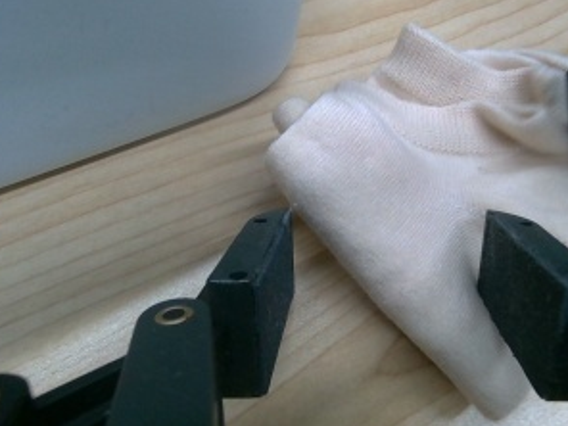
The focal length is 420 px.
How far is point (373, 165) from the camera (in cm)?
9.4
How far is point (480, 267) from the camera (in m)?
0.093
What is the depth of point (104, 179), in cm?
11.5
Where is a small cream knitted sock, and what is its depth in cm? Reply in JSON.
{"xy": [432, 144], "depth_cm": 10.7}
